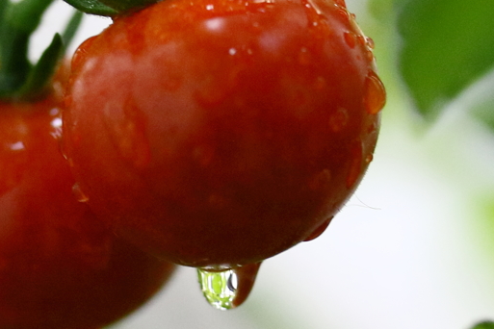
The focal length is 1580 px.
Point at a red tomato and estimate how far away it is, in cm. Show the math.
Pixel: (223, 115)
Edge pixels: (87, 195), (365, 38)
Size in pixels = √((365 − 87)² + (195 − 38)²) = 319 px
Physical size ≈ 2.8 cm
Depth = focal length × physical size / size in pixels = 1580 × 2.8 / 319 = 13.9 cm
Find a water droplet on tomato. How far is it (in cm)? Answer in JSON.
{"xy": [227, 284], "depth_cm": 16.1}
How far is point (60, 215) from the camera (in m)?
0.166
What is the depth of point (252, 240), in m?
0.142
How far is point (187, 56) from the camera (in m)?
0.138
